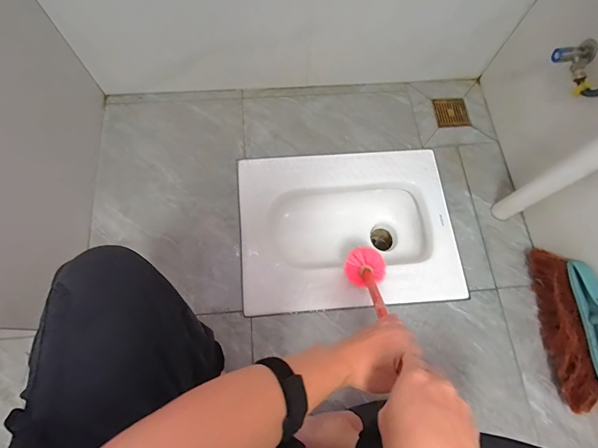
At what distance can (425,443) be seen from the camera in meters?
0.26

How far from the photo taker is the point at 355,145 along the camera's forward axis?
949 millimetres

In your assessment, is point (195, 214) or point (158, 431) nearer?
point (158, 431)

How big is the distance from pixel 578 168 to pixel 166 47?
1044mm

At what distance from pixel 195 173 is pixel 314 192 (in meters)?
0.32

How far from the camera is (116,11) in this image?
0.87 m

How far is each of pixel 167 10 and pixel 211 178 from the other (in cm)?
46.2

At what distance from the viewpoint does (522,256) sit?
0.86 m

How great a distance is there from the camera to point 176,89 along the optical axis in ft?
3.39

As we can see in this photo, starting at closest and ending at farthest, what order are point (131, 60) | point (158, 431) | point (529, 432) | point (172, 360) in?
point (158, 431)
point (172, 360)
point (529, 432)
point (131, 60)

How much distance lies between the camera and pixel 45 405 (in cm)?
32.7

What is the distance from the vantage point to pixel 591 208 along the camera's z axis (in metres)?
0.72

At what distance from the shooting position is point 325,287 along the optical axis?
0.83 m

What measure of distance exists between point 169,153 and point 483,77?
949 mm

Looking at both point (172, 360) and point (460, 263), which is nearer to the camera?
point (172, 360)

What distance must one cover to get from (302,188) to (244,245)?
0.22m

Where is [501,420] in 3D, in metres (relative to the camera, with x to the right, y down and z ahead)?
(0.446, 0.433, 0.748)

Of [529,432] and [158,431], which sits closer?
[158,431]

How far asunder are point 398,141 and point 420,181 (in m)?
0.14

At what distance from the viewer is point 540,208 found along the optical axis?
0.84m

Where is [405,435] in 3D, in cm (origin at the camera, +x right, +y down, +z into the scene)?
(8.4, 16.9, 27.1)

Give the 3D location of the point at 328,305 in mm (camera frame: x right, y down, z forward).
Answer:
(71, 199, 832)

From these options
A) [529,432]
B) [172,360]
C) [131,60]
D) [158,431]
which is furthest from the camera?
[131,60]
